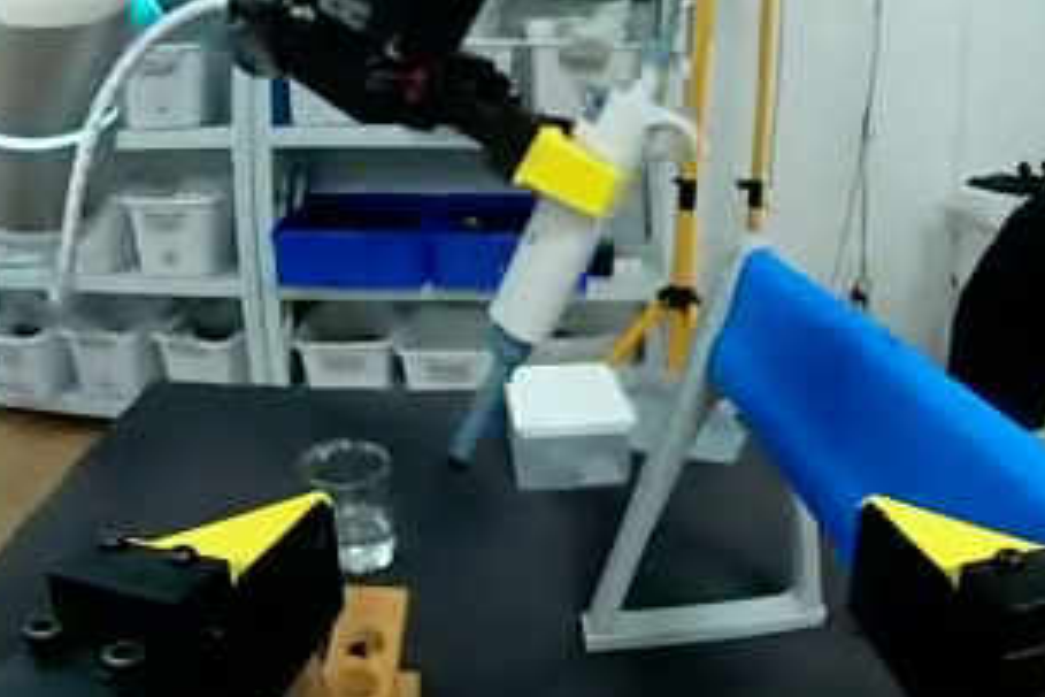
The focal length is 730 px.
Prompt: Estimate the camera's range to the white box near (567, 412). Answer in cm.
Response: 62.4 centimetres

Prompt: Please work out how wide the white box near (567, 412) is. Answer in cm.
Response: 10.2 centimetres

